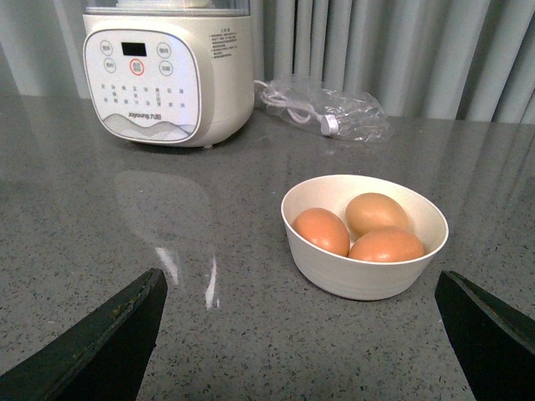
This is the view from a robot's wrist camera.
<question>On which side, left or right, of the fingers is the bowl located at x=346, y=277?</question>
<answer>right</answer>
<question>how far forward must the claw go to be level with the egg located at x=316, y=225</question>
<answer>approximately 123 mm</answer>
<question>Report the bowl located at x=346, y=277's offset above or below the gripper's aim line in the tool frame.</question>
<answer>down by 74 mm</answer>
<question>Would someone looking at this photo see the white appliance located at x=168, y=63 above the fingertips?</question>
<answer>yes</answer>
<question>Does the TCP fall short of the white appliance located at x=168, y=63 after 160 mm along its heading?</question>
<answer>yes</answer>
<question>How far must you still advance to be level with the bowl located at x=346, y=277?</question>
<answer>approximately 82 mm</answer>
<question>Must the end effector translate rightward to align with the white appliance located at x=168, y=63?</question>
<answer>no</answer>
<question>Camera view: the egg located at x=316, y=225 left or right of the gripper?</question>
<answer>right</answer>
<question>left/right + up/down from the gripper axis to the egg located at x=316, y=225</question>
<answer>right by 26 mm and down by 62 mm</answer>
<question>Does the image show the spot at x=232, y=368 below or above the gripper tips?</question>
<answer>below</answer>
